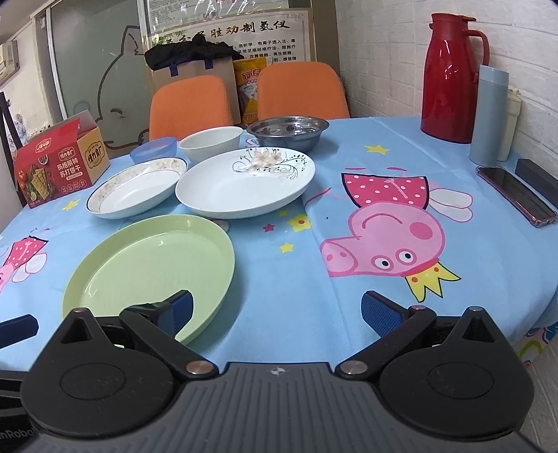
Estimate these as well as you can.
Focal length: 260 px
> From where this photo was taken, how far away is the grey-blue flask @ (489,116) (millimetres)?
Its depth is about 311 millimetres.
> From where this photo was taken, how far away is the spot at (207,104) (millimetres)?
Its depth is about 918 millimetres.
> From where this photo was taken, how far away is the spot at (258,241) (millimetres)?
Its depth is about 263 millimetres.
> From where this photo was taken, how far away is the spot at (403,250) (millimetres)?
Its depth is about 230 millimetres.
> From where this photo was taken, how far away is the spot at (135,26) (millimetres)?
Its depth is about 1022 millimetres.
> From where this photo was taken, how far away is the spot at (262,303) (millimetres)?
Its depth is about 201 millimetres.
